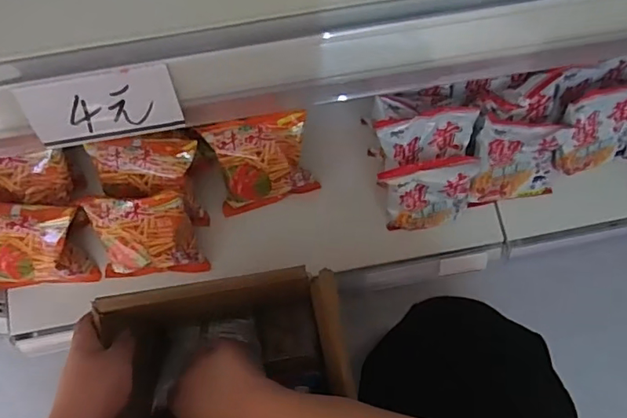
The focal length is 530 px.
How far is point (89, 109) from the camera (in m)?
0.274
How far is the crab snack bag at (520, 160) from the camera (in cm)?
71.9
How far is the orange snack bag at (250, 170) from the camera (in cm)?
72.9
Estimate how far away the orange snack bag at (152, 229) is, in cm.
70.0
